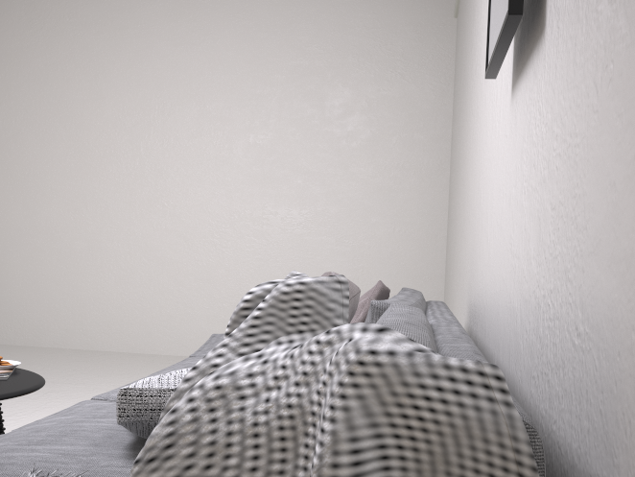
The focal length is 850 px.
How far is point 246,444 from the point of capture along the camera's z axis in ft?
3.04

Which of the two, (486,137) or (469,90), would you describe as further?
(469,90)

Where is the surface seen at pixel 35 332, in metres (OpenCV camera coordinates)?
(-2.49, 0.83, 7.42)

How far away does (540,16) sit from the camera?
172 cm

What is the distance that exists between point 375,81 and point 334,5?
735mm

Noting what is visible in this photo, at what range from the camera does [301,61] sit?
23.7ft

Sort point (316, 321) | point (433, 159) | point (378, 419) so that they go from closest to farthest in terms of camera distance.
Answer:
point (378, 419) → point (316, 321) → point (433, 159)

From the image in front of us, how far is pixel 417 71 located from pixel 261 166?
1519mm

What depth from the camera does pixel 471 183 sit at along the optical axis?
3.85 m

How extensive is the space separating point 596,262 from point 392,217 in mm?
6030

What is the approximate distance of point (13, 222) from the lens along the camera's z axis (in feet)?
24.5

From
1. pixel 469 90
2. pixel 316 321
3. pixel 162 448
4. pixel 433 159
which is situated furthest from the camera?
pixel 433 159

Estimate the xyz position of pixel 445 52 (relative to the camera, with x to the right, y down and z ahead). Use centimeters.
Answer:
(105, -153, 708)

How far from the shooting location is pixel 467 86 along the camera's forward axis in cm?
466

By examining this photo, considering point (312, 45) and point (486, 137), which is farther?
point (312, 45)

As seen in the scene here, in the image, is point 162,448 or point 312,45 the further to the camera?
point 312,45

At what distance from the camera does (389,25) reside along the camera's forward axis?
23.4 ft

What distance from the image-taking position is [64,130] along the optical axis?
7.45m

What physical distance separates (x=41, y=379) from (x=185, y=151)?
4849 millimetres

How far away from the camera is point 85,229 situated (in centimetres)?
739

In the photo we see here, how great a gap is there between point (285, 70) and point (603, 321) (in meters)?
6.44

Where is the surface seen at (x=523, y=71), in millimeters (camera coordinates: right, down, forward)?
(472, -383, 1983)

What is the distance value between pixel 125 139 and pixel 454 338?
603cm
